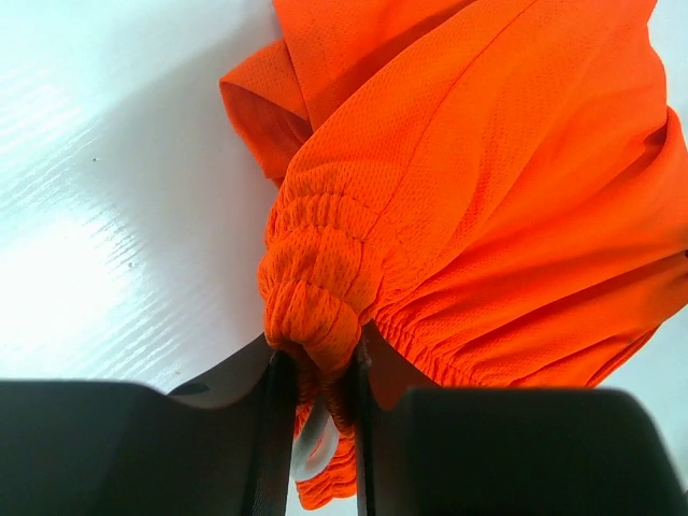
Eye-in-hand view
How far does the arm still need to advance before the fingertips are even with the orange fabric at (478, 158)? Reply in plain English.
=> Looks like 68 millimetres.
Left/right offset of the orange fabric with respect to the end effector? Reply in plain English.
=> Estimate: 63 millimetres to the right.
